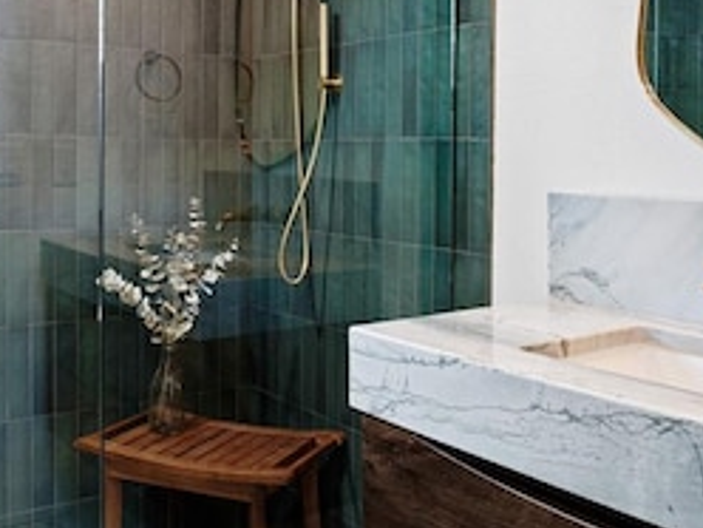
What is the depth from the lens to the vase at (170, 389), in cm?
204.1
